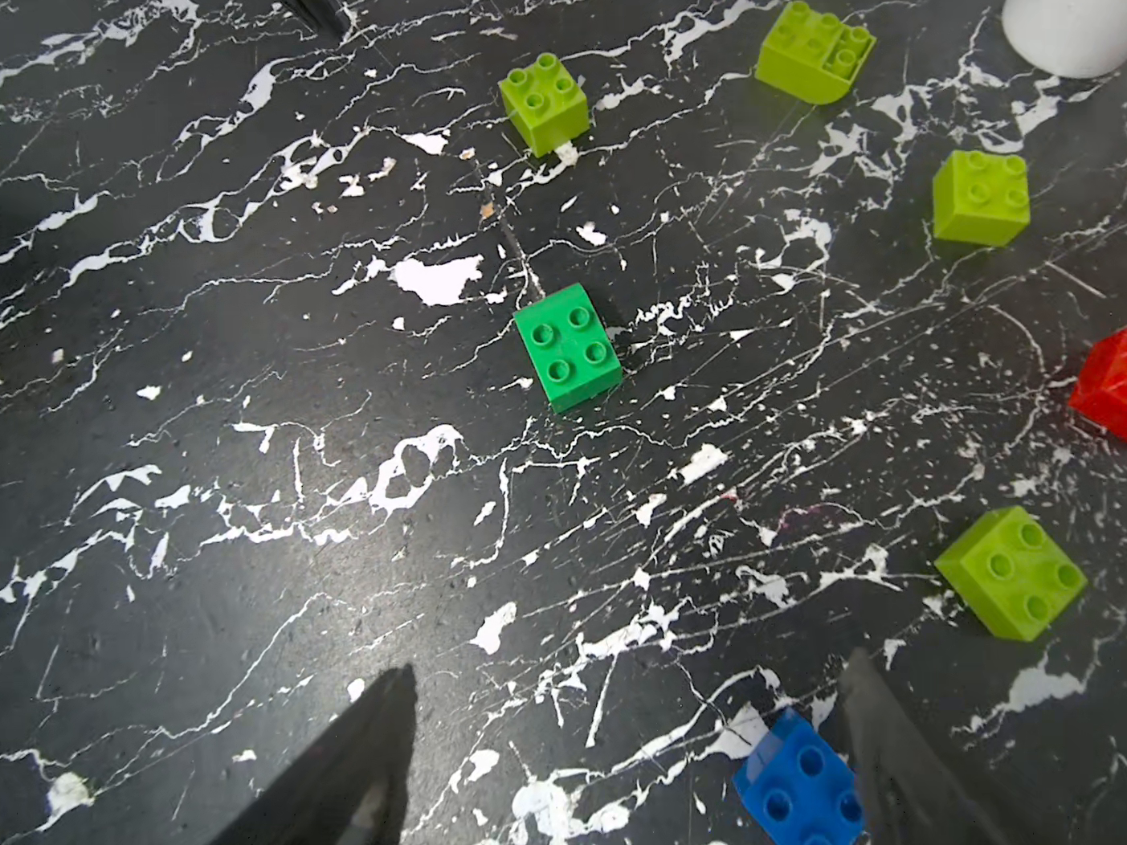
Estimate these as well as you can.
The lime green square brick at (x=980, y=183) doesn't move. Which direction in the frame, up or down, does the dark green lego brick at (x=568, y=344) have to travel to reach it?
up
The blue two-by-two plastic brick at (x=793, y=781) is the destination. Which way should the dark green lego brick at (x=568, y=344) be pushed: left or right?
right
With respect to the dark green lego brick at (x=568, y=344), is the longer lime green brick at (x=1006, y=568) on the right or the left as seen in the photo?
right
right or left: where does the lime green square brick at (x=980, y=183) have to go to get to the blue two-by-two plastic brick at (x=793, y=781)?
left
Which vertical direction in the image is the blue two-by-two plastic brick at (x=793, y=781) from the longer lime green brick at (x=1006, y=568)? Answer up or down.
down
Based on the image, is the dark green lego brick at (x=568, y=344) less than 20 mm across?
no
